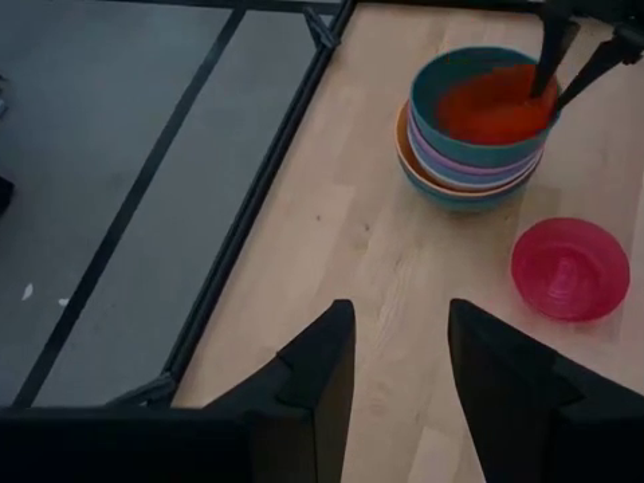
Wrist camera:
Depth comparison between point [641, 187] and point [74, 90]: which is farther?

point [74, 90]

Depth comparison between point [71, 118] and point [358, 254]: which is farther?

point [71, 118]

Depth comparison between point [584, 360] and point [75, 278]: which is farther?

point [75, 278]

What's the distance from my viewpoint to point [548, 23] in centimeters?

33.2

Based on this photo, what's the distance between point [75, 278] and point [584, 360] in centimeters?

162.6

